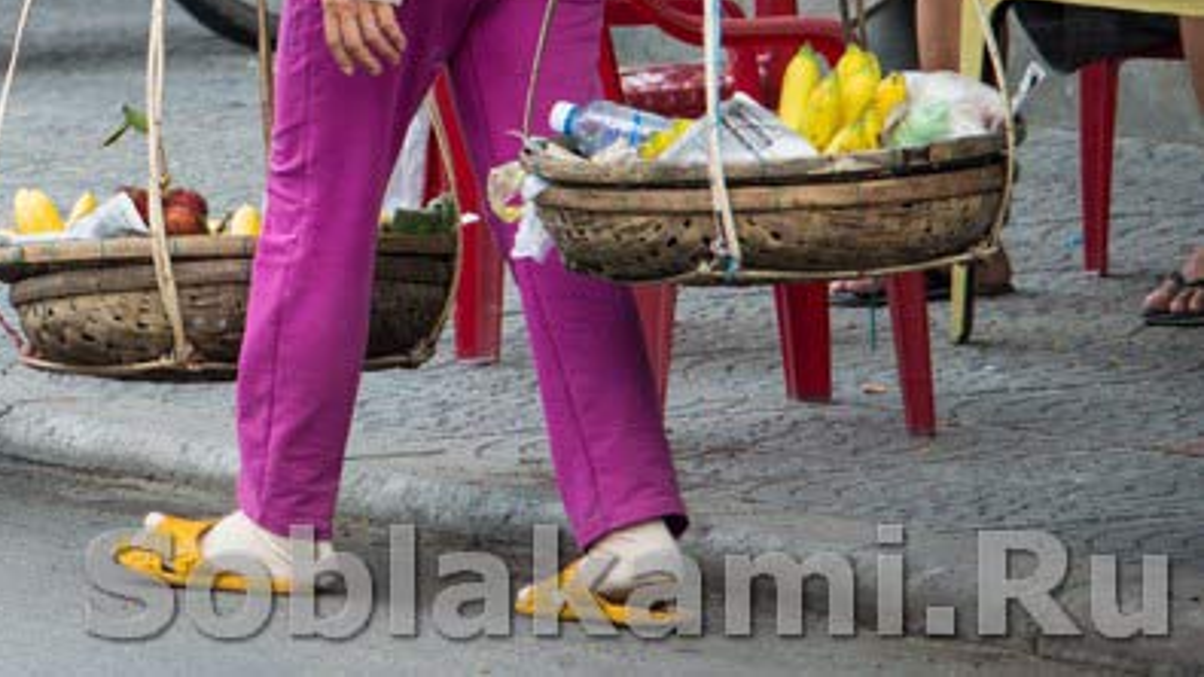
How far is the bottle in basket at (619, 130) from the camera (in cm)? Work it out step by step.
Edge pixels: (548, 128), (691, 128)
True span ≈ 17.3 cm
Span in pixels = 691 − 548 = 143 px
Focal length ≈ 7990 px
Depth = focal length × true span ÷ span in pixels = 7990 × 17.3 ÷ 143 = 966.6 cm
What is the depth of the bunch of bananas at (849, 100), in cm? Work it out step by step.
Edge pixels: (778, 100), (907, 100)
True span ≈ 16.1 cm
Span in pixels = 907 − 778 = 129 px
Depth = focal length × true span ÷ span in pixels = 7990 × 16.1 ÷ 129 = 997.2 cm
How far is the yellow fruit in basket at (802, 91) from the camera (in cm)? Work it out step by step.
Edge pixels: (813, 49), (813, 147)
True span ≈ 12.4 cm
Span in pixels = 147 − 49 = 98 px
Depth = focal length × true span ÷ span in pixels = 7990 × 12.4 ÷ 98 = 1011.0 cm
